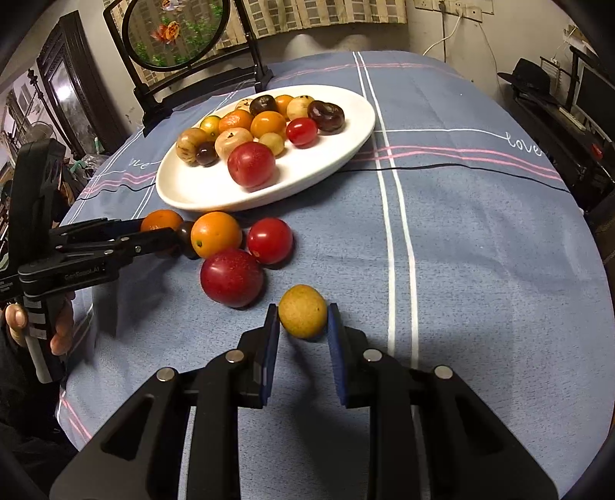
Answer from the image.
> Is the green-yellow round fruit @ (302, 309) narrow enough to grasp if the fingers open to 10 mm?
No
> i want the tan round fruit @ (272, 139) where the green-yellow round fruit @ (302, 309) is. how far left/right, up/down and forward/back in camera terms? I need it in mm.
31 right, then 139 down, then 108 back
